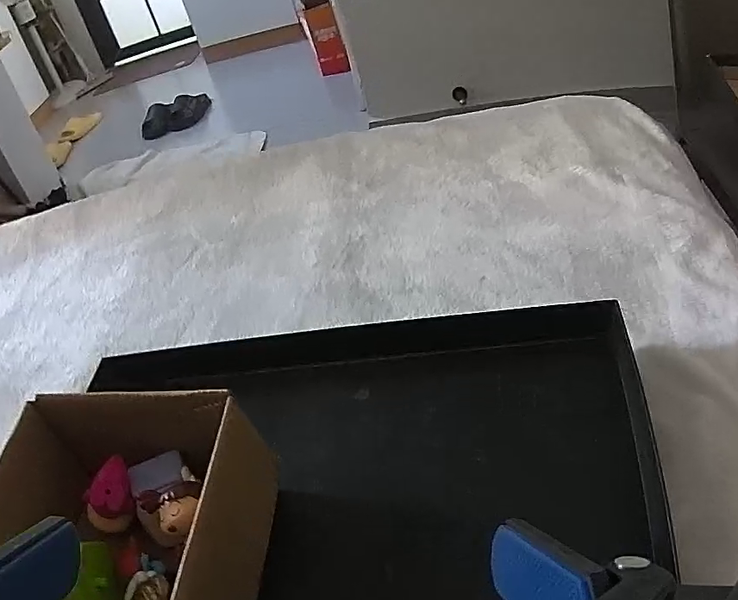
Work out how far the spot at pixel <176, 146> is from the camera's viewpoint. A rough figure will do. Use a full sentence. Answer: The distance from the camera to the spot at pixel <176, 146> is 198 centimeters.
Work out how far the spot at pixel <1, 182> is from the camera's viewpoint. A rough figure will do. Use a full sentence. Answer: The distance from the camera to the spot at pixel <1, 182> is 166 centimeters.
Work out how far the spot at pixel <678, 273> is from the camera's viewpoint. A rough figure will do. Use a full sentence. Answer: The distance from the camera to the spot at pixel <678, 273> is 46 centimeters.
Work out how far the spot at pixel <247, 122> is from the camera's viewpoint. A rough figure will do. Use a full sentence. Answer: The distance from the camera to the spot at pixel <247, 122> is 201 centimeters.
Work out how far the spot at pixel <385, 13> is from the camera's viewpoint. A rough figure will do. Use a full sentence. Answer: The distance from the camera to the spot at pixel <385, 13> is 147 centimeters.
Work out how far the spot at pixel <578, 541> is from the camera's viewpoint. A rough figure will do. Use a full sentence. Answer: The distance from the camera to the spot at pixel <578, 541> is 32 centimeters.
